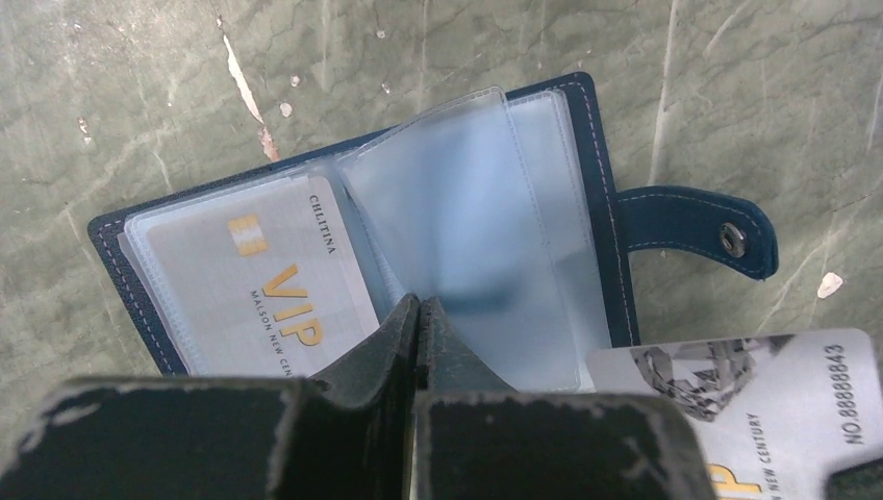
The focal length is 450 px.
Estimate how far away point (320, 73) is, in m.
0.133
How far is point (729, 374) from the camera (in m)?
0.095
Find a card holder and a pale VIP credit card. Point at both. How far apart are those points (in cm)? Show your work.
Card holder: at (586, 226), depth ≈ 14.7 cm
Pale VIP credit card: at (247, 257), depth ≈ 13.4 cm
Gap across the image ≈ 10.6 cm
Depth gap = 14.7 − 13.4 = 1.3 cm
Straight-line distance = √(gap across the image² + depth gap²) = √(10.6² + 1.3²) = 10.7 cm
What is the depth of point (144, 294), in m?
0.136
